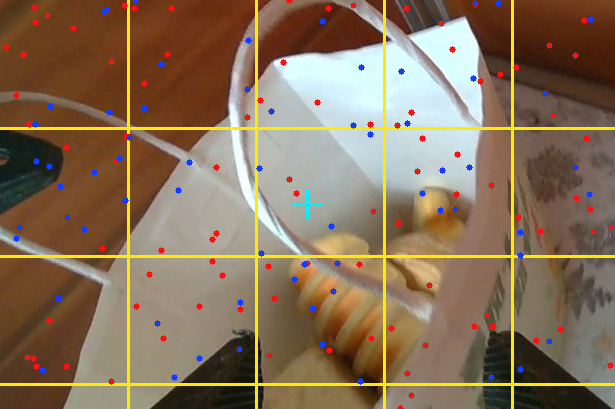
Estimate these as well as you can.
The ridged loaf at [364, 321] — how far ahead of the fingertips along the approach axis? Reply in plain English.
Looking down the gripper's axis, the fingertips are behind the ridged loaf at [364, 321] by 13.7 centimetres.

